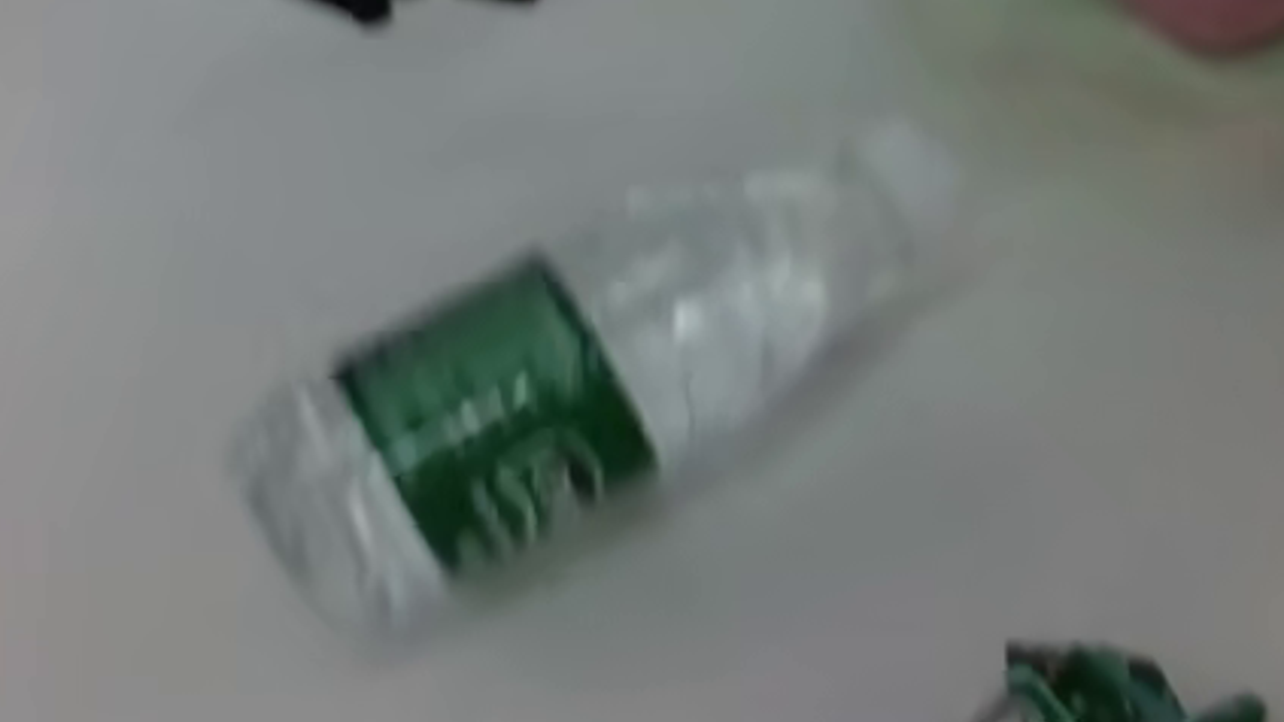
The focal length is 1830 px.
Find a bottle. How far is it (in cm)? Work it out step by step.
Position in the image: (602, 365)
Edges: (276, 554), (946, 155)
Size in the image = √((946 − 276)² + (554 − 155)²) = 780 px
True size ≈ 17.4 cm
Distance = focal length × true size ÷ size in the image = 1830 × 17.4 ÷ 780 = 40.8 cm
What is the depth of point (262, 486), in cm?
39.3
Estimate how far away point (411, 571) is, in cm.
39.4
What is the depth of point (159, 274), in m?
0.526
